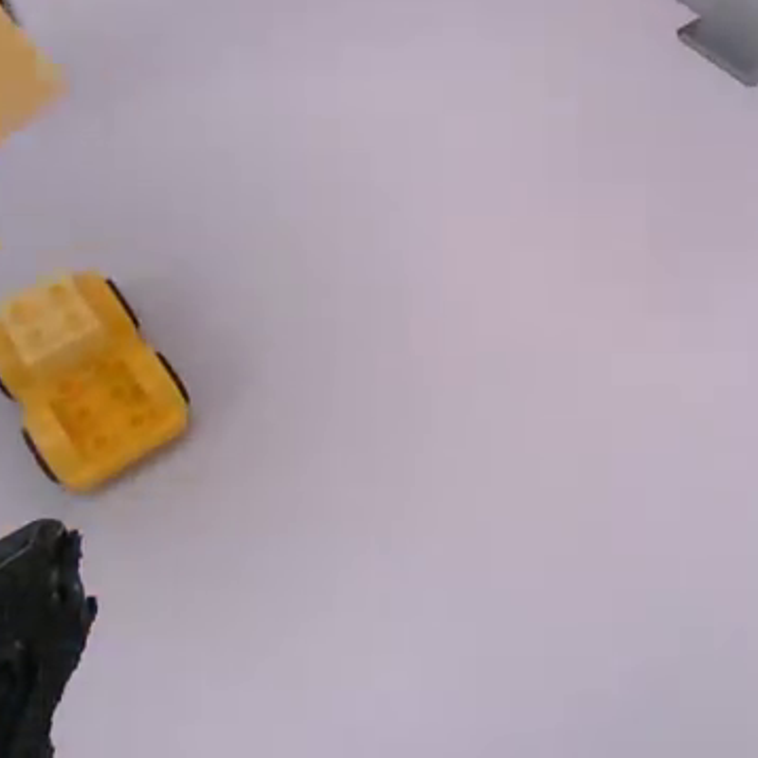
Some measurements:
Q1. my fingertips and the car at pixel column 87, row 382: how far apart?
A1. approx. 0.297 metres

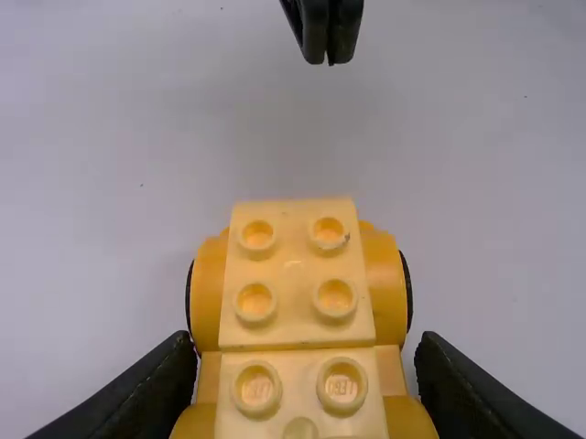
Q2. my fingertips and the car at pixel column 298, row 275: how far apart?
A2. approx. 0.025 metres

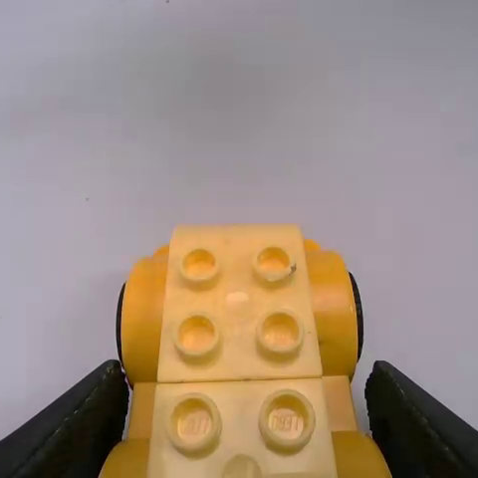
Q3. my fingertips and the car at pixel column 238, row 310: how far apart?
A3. approx. 0.022 metres

